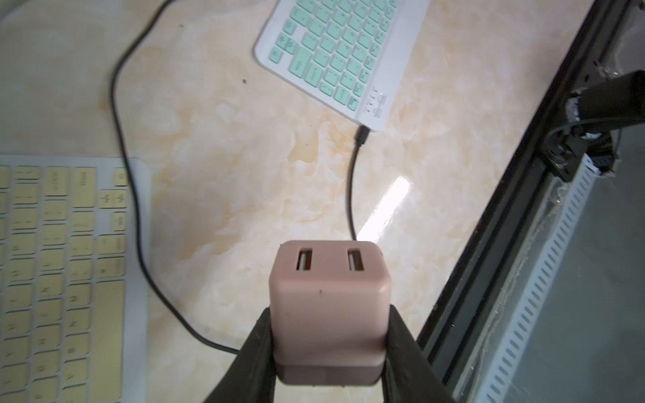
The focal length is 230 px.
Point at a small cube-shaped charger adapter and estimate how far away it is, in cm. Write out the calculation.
Position in the image: (330, 283)
Edges: (270, 312), (388, 312)
Size in pixels = 388 - 270 = 118 px
Physical size ~ 3.7 cm
Distance = focal length * physical size / size in pixels = 230 * 3.7 / 118 = 7.2 cm
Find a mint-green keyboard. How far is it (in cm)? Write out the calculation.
Position in the image: (334, 51)
Edges: (286, 20), (378, 56)
Size in pixels = sqrt((378 - 286)**2 + (56 - 20)**2) = 99 px
Physical size ~ 10.3 cm
Distance = focal length * physical size / size in pixels = 230 * 10.3 / 99 = 23.9 cm
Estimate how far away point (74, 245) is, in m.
0.168
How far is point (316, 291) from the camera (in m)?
0.066
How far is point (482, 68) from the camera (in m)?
0.297
